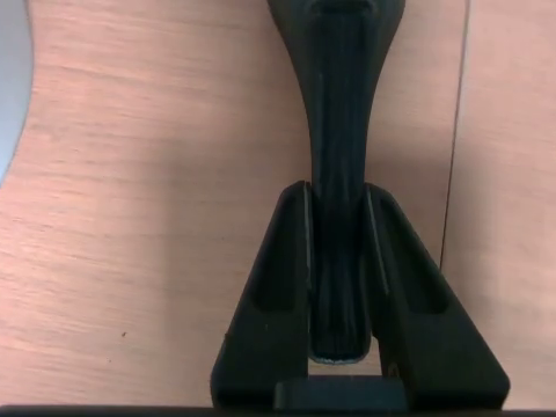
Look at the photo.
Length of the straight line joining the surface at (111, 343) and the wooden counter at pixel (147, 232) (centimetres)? Approximately 4.2 centimeters
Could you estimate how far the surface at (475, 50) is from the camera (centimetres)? Approximately 14.6 centimeters
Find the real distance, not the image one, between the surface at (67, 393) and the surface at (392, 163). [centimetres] Approximately 14.4 centimeters
